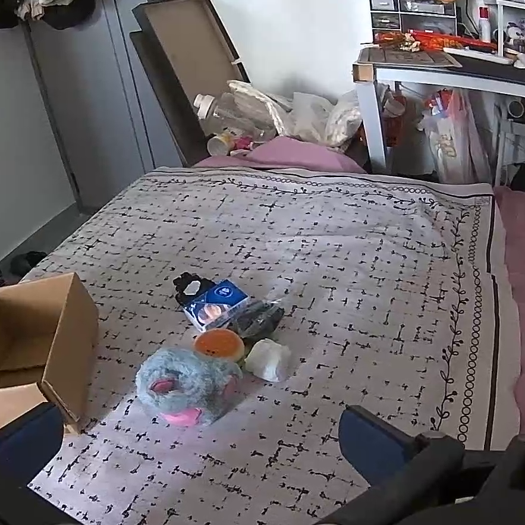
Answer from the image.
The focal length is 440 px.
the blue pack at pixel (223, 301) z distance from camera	55.7 cm
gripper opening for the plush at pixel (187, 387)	9.8 cm
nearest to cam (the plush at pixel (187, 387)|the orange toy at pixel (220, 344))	the plush
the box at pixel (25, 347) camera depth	61.1 cm
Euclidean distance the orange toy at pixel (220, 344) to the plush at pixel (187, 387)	8.9 cm
